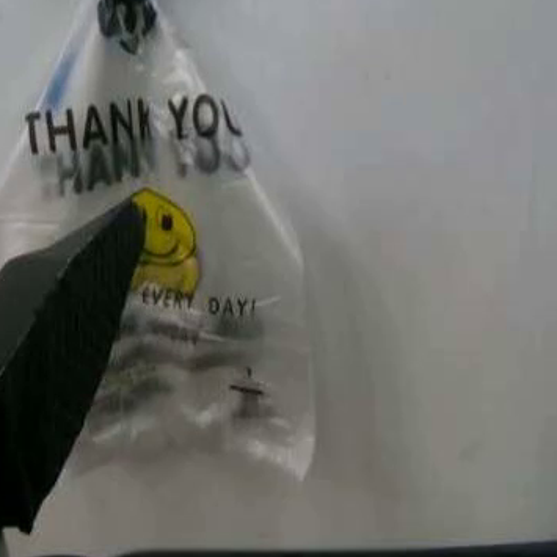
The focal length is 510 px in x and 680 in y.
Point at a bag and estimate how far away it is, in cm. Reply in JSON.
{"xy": [126, 123], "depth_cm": 49.2}
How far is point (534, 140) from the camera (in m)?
0.503
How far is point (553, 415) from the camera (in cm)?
57.2
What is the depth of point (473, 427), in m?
0.576
